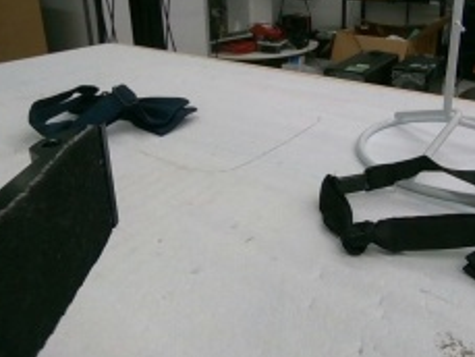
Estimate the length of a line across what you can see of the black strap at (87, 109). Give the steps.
Actual size ≈ 13.0 cm
Endpoints: (29, 111), (195, 108)
Size in the image = √((195 - 29)² + (111 - 108)²) = 166 px
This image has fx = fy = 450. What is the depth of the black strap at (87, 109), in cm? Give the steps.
Distance = focal length × actual size / size in the image = 450 × 13.0 / 166 = 35.2 cm
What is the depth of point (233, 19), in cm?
324.8
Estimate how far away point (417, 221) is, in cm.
20.8
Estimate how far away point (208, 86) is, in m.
0.485
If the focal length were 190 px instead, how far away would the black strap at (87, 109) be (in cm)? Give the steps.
Distance = focal length × actual size / size in the image = 190 × 13.0 / 166 = 14.9 cm
